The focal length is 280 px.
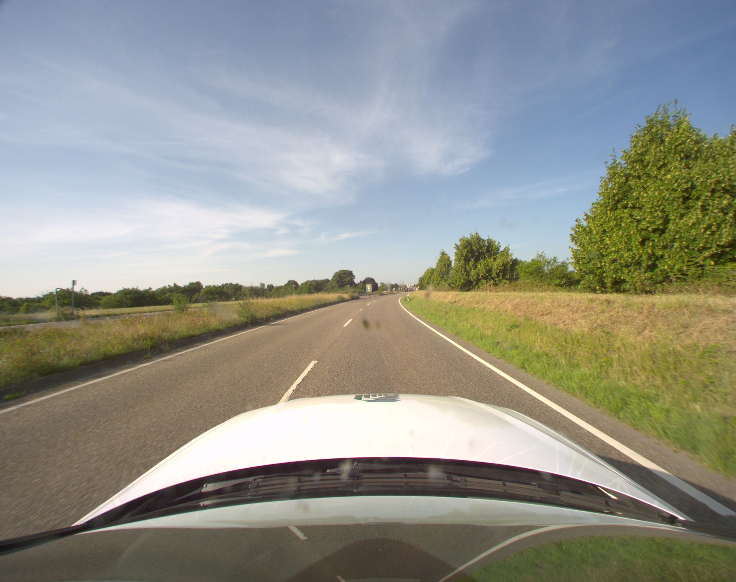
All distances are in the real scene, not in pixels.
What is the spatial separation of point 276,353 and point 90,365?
345cm

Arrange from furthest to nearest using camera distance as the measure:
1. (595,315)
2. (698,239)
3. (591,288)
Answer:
1. (591,288)
2. (698,239)
3. (595,315)

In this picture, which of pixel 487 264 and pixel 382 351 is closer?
pixel 382 351

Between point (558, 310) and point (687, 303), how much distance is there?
9.48 ft

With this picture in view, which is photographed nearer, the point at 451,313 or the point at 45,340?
the point at 45,340

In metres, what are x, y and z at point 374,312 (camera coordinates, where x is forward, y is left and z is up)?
(19.24, -0.07, -1.61)

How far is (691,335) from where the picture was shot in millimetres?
4210

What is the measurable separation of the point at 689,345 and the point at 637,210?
5991mm

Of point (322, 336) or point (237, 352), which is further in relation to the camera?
point (322, 336)

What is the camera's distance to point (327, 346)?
300 inches

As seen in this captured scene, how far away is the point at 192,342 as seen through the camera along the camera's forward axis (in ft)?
27.1

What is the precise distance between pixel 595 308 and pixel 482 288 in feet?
48.3

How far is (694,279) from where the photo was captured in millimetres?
6757

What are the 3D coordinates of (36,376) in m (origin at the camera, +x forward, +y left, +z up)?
(4.59, 5.61, -1.43)

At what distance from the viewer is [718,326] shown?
4048 millimetres

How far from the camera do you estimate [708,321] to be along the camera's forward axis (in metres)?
4.25

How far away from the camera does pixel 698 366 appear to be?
143 inches

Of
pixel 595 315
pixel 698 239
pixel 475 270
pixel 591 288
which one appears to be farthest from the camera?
pixel 475 270

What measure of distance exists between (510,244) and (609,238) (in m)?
14.9

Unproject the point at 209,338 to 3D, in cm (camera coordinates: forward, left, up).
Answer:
(879, 521, -155)

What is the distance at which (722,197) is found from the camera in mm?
7630

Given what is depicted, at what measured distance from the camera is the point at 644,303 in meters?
5.57

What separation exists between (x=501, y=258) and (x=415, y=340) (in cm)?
1741
